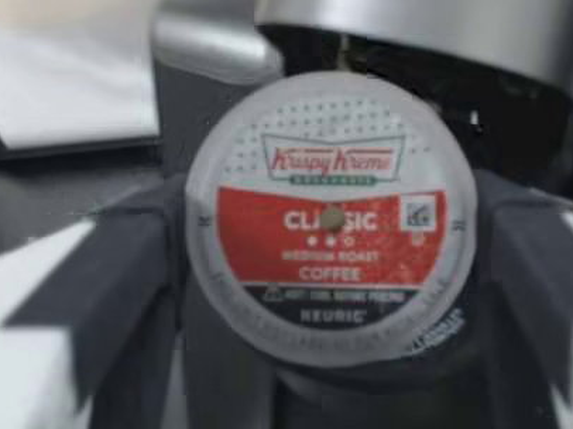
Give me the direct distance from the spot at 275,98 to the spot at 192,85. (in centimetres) Somewhere around 23.6 centimetres.
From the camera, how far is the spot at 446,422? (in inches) Somewhere near 16.2 inches.
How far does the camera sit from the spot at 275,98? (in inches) Roughly 4.7 inches from the viewpoint.
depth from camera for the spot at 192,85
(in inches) 13.8 inches or so.
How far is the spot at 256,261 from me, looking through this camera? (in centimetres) The camera is 11.9 centimetres from the spot at 256,261.
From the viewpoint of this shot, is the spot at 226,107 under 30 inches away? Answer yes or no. yes
